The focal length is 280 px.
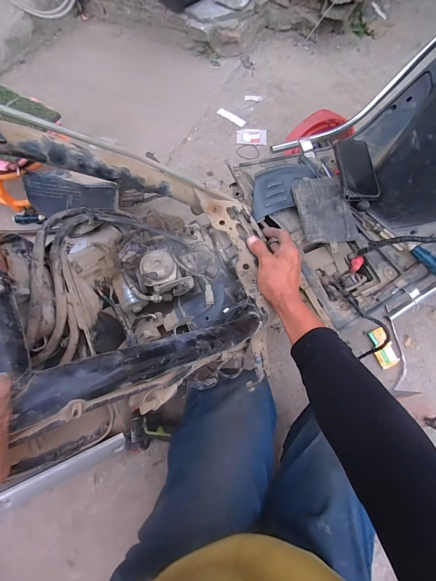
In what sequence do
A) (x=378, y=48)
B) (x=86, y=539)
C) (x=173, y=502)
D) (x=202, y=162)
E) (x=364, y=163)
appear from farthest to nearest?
(x=378, y=48), (x=202, y=162), (x=86, y=539), (x=364, y=163), (x=173, y=502)

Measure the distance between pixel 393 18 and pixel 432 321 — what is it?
1.300 metres

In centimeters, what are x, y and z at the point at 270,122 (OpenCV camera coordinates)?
(20.2, -64.7, 107.2)

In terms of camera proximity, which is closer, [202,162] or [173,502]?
[173,502]

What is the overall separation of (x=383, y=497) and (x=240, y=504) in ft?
1.048

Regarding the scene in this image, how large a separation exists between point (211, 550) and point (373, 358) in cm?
64.3

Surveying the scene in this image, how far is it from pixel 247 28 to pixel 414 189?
1.073 metres

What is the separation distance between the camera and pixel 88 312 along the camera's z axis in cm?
40.2

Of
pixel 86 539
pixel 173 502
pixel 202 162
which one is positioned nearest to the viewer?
pixel 173 502

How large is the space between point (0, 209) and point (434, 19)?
1.871 meters

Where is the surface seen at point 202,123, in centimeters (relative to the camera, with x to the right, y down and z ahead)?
(-6.0, -65.6, 109.5)

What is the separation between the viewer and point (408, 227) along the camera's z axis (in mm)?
625

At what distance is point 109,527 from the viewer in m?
0.723

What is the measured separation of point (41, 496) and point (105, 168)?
833 millimetres

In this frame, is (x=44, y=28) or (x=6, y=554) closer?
(x=6, y=554)

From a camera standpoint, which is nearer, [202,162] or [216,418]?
[216,418]

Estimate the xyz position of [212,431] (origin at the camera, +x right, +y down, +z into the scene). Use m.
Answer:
(-0.011, 0.259, 0.513)

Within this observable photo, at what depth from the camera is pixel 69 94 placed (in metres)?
1.299

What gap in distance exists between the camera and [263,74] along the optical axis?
1144 mm

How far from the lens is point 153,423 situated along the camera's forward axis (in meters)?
0.766

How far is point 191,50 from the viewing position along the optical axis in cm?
117.7

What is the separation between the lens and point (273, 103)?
3.611 ft

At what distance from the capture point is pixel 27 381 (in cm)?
22.1
